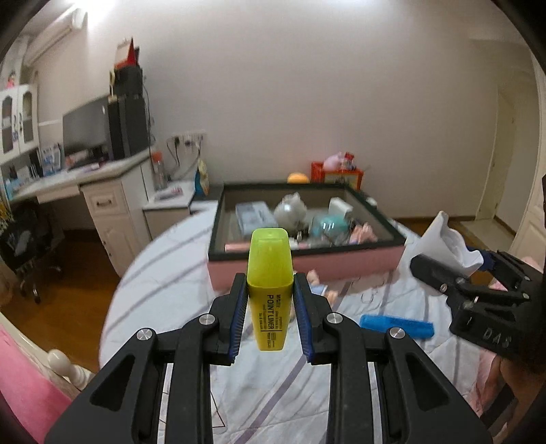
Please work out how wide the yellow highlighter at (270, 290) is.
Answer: 2.3 cm.
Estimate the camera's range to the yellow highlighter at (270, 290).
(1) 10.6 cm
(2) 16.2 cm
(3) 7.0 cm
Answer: 1
